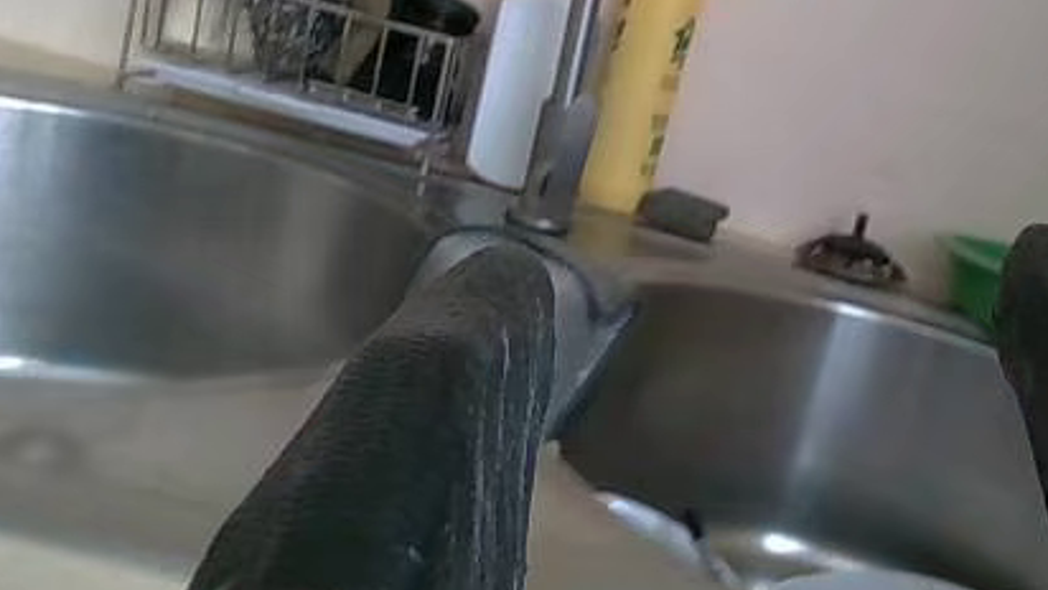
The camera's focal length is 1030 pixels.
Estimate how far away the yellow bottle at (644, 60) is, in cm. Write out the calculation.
Actual span ≈ 4.6 cm
Edge pixels: (612, 49), (679, 73)
Span in pixels = √((679 − 612)² + (73 − 49)²) = 71 px
Distance from the camera = focal length × actual span ÷ span in pixels = 1030 × 4.6 ÷ 71 = 66.7 cm
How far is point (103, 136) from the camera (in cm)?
59.7
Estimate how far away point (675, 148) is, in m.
0.708
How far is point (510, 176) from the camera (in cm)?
65.4
